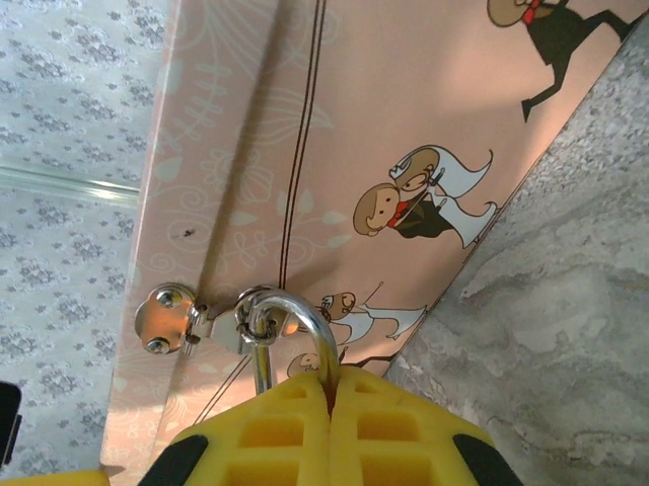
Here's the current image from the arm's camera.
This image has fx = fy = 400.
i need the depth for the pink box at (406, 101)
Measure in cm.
7.7 cm

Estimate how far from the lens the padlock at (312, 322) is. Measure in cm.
8.3 cm

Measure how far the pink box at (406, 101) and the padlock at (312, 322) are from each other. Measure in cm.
4.8 cm

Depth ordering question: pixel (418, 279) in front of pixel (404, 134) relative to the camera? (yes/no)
no

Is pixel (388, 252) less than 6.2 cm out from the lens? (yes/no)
no

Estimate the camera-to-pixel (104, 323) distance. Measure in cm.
67.7 cm

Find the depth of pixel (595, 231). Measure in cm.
8.2 cm

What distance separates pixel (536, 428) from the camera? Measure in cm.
8.7 cm

